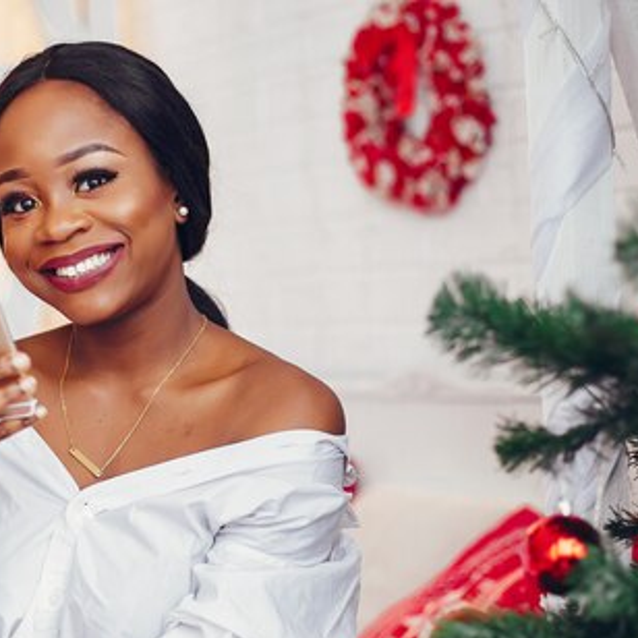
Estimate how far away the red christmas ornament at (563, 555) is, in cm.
104.2
